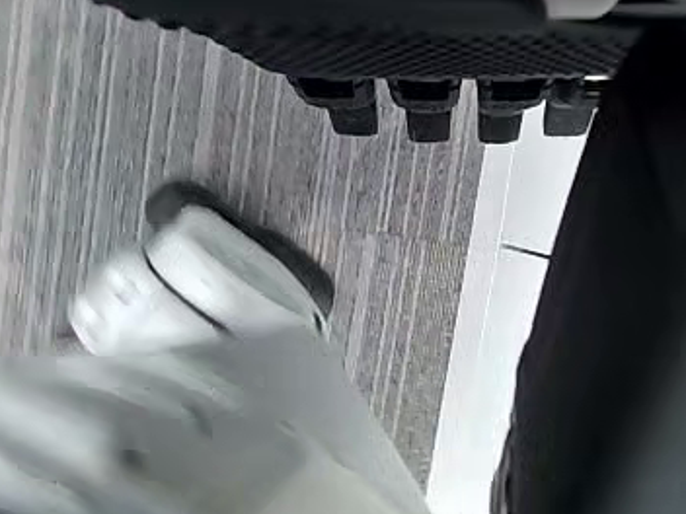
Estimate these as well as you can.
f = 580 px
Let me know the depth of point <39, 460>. That's 168 mm.
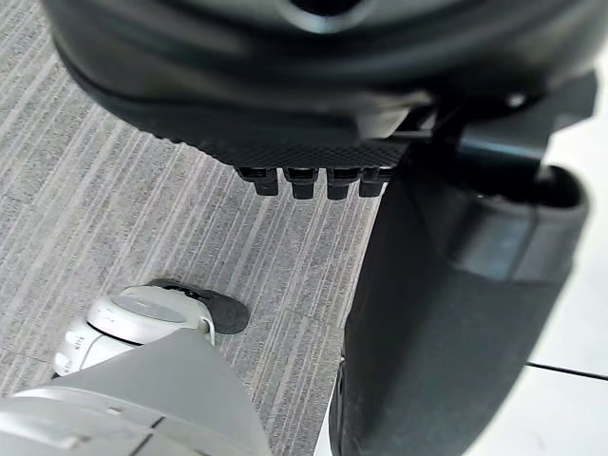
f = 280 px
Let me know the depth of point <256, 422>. That's 144 mm.
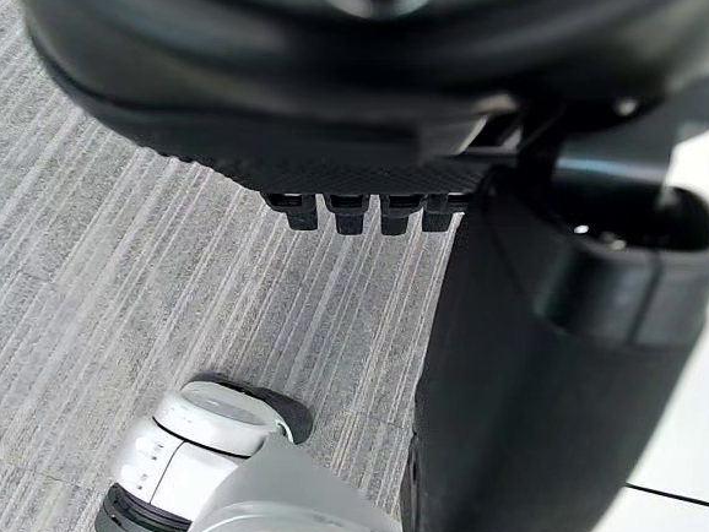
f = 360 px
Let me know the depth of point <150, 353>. That's 540 mm.
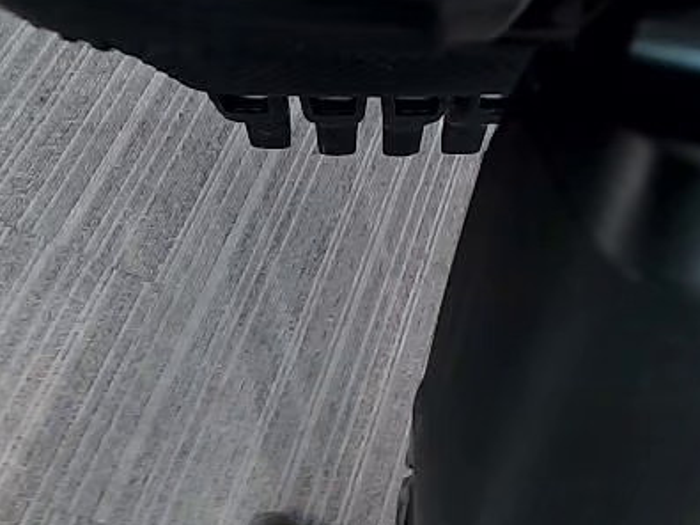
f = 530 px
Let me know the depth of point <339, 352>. That's 622 mm.
